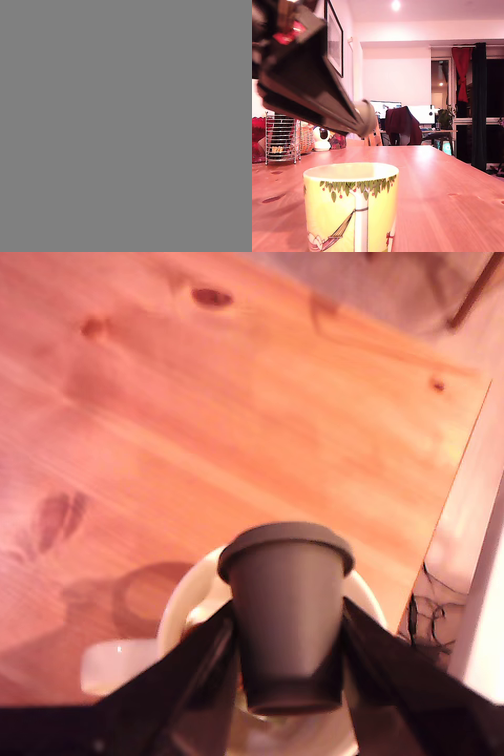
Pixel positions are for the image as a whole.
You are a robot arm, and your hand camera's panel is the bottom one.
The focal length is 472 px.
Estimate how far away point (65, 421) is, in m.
0.279
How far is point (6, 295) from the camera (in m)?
0.312
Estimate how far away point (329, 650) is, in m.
0.107
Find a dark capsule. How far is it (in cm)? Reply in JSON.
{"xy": [286, 621], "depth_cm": 10.7}
